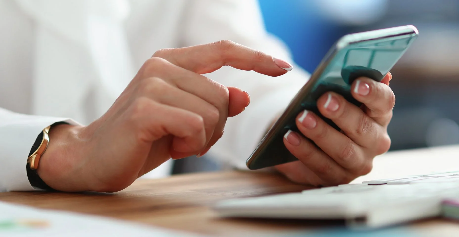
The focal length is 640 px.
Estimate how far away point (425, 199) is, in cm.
36.4
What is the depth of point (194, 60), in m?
0.469
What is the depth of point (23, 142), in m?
0.492
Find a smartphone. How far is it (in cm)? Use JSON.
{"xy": [337, 80], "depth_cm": 44.8}
